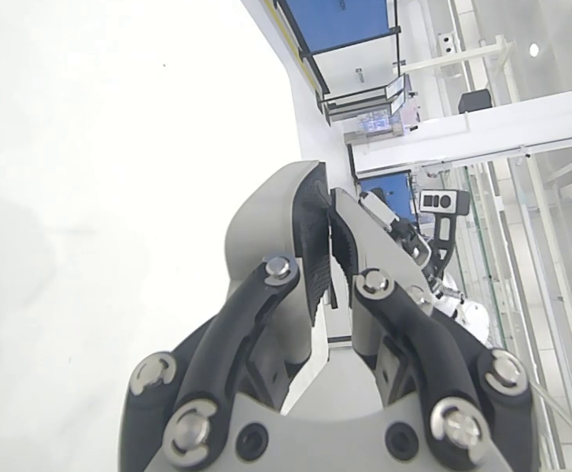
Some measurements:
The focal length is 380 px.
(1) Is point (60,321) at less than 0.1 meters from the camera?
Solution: No.
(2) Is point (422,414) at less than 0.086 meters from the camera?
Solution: Yes.
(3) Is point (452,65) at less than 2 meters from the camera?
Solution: No.
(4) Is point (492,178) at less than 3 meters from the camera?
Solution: No.
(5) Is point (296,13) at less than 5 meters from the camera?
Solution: Yes.
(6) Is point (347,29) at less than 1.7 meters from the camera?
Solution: No.
